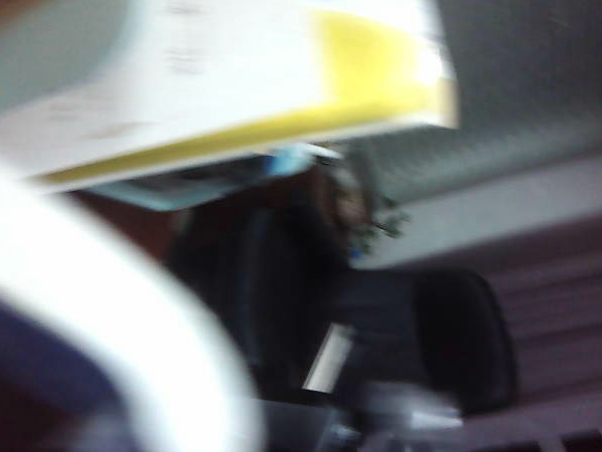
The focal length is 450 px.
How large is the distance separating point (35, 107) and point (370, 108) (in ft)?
0.709

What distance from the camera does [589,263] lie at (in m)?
1.484

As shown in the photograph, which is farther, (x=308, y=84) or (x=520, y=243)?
(x=520, y=243)

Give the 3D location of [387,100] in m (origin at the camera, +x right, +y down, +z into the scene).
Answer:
(0.054, -0.077, 0.280)

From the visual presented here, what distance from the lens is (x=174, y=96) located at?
0.280 metres

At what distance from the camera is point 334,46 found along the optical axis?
27.9 cm

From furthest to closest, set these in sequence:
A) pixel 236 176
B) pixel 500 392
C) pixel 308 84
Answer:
pixel 500 392 → pixel 236 176 → pixel 308 84

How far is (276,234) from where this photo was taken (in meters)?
1.424

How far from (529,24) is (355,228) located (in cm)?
87.5

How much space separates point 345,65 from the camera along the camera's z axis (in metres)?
0.279

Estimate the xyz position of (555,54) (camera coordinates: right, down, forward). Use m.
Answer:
(0.842, -0.567, 1.501)

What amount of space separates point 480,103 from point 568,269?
2.115 ft

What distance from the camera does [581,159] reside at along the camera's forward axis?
1719 mm

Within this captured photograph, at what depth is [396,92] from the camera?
0.282 m

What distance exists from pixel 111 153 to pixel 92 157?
1.4 cm

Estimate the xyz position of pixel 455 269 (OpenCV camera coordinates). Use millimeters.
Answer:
(532, 151, 1569)

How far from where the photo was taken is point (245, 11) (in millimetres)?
276

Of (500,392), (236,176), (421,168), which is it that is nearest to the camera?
(236,176)

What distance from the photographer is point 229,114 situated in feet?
0.905

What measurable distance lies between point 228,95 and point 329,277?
141.1cm

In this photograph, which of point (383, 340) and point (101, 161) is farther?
point (383, 340)

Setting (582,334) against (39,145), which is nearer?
(39,145)

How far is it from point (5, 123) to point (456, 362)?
1318mm
